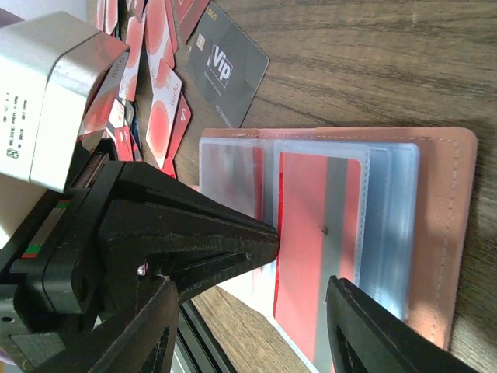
Q: Along the approach direction, how far is the red card at column 183, row 116 past the fingertips?
A: approximately 169 millimeters
Q: Where's the black card at column 227, row 64 relative to the claw, left or right?
A: left
Q: Which way should the end effector shift to line up with the red card at column 183, row 116, left or right?
A: left
Q: From the fingertips, how far forward (along the gripper axis) is the black card at column 227, row 64?
A: approximately 130 millimeters
Q: Robot, how far up or down in your own frame do you need to shift to line up with the black card at column 227, row 64?
A: up 61 millimeters
